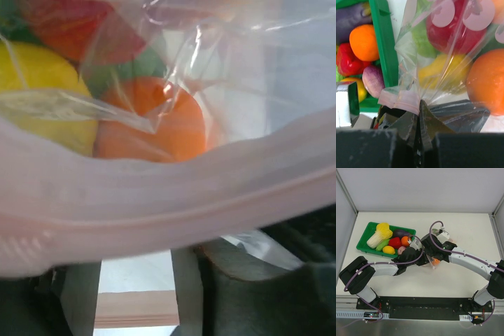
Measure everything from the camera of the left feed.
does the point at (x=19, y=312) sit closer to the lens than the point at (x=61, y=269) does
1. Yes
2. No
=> 1
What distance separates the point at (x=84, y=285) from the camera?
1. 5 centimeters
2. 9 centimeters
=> 2
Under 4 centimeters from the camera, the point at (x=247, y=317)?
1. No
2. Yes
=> 1
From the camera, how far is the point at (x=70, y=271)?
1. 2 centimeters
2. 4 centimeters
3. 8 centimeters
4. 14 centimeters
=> 3
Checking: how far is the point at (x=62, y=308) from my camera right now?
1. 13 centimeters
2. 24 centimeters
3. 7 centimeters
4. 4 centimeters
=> 3
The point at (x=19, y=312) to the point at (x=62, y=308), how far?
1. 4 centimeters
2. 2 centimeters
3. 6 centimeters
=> 2
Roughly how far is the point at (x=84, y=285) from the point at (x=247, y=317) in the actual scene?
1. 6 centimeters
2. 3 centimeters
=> 1
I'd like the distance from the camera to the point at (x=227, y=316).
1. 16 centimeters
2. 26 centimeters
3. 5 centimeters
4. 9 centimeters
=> 3
